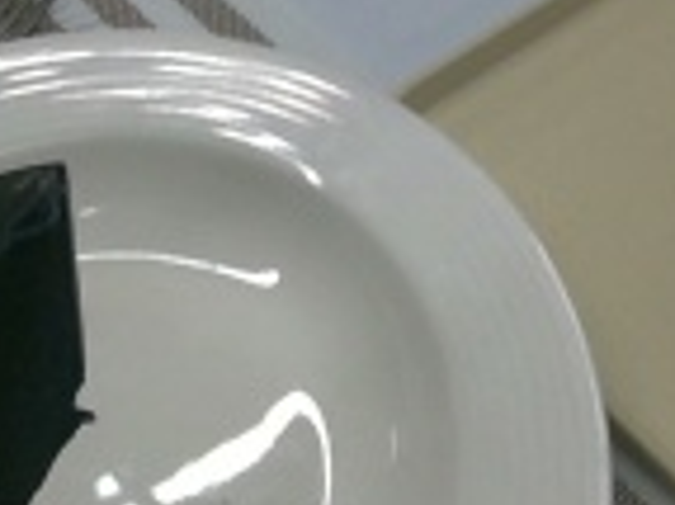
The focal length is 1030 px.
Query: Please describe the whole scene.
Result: A shiny, pale round dish with a ridged rim fills most of the view, and a dark shape covers part of it at the left edge. Behind it are a flat beige surface on the right and some pale and striped grey-brown material along the top.
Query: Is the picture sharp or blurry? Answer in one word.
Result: Blurry
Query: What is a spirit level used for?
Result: It is used to check whether a surface is perfectly horizontal or vertical.
Query: what is distance of the plate at x=328, y=361 to the camera
Report lengths in cm. Answer in JSON.
Result: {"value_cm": 24.5}
Query: How far off is the spot at x=455, y=139 from whoever took this picture? Report lengths in cm. Answer in JSON.
Result: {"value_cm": 29.2}
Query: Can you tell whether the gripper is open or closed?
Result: No, only a dark shape shows at the left edge, so it isn't clear whether the gripper is open or closed.
Query: How far off is the spot at x=379, y=110 from whoever took this picture? Report lengths in cm. Answer in JSON.
Result: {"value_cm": 25.6}
Query: Is it the case that the spot at x=672, y=54 lies farther from the camera than the spot at x=309, y=450? Answer in JSON.
Result: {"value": true}
